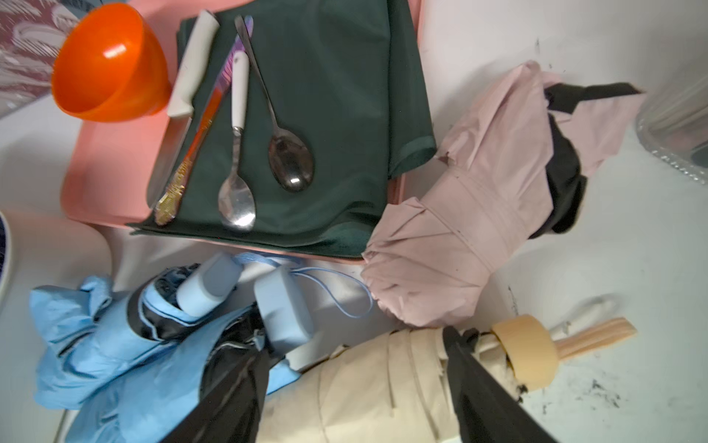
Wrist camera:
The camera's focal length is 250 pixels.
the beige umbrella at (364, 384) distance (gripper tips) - 5 cm
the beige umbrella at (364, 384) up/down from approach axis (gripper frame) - Down by 5 cm
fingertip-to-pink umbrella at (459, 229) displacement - Right by 6 cm, up by 2 cm, forward by 6 cm
